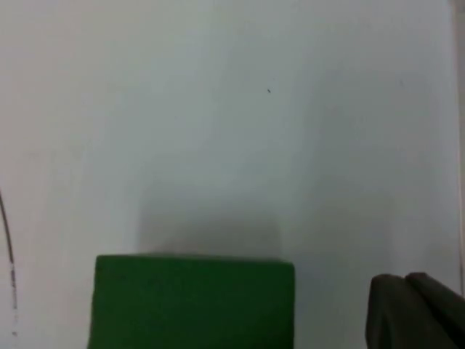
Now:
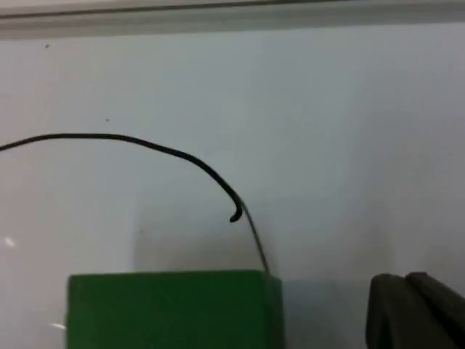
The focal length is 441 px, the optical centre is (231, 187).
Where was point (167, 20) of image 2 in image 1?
out of view
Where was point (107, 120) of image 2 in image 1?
out of view
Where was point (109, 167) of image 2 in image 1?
out of view
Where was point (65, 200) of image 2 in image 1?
out of view
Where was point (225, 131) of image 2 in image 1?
out of view
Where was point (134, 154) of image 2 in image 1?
out of view
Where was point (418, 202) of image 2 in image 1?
[152, 159]
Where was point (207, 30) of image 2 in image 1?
out of view
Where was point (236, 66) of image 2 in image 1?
out of view
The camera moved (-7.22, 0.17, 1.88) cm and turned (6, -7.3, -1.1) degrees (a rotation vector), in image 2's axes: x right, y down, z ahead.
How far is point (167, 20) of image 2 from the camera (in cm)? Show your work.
Match in image 1: out of view, so can't triangulate
Estimated depth ≈ 19.3 cm
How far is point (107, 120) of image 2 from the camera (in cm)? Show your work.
Match in image 1: out of view, so can't triangulate
Estimated depth ≈ 18.6 cm
